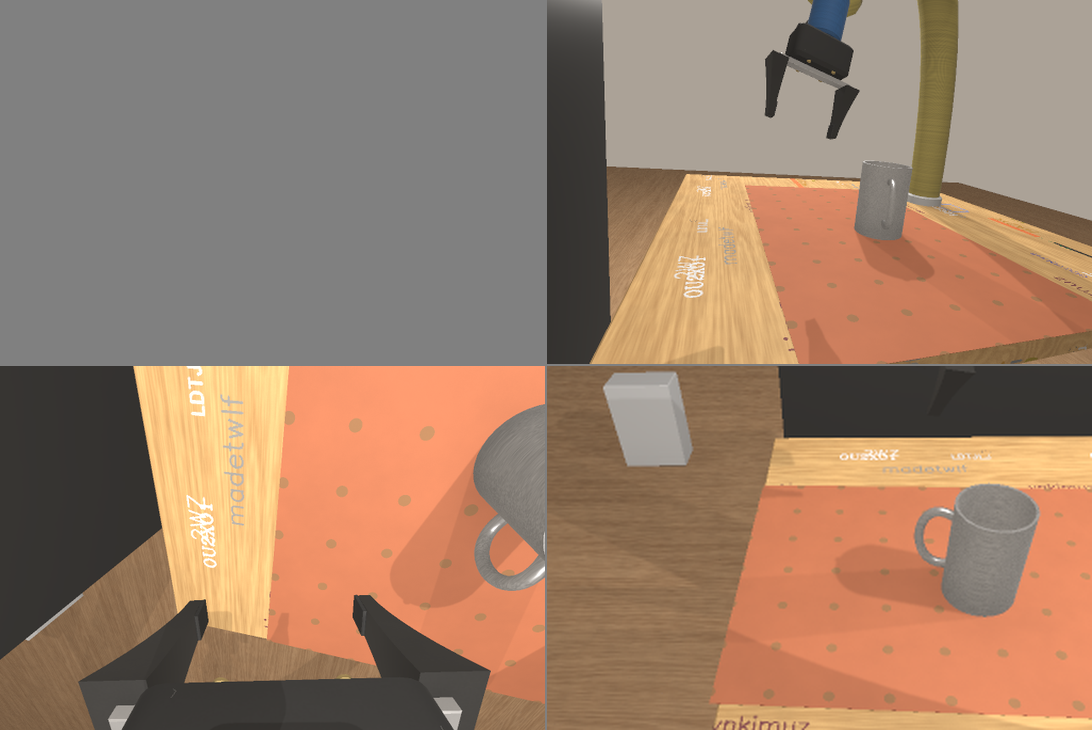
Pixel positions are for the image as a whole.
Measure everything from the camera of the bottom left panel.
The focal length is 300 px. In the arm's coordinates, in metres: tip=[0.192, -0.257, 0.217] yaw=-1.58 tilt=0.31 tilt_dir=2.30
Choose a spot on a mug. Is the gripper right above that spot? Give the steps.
Mug: at (532, 493)
Spot straight below the gripper: (314, 501)
Gap right in the picture ≈ 0.127 m
Gap up in the picture ≈ 0.044 m
Picture right, in the arm's axes = (cos(yaw), sin(yaw)) = (cos(-1.58), sin(-1.58)) = (-0.009, -1.000)
Picture up, in the arm's axes = (-sin(yaw), cos(yaw)) = (1.000, -0.009)
Move = gap right * picture right + gap up * picture up = 0.127 * (-0.009, -1.000) + 0.044 * (1.000, -0.009) = (0.043, -0.127) m
New position = tip + move = (0.192, -0.257) + (0.043, -0.127) = (0.235, -0.384) m
Distance to move = sqrt(0.043^2 + (-0.127)^2) = 0.134 m
Lined up (within 0.02 m)? 0.134 >= 0.02, so no
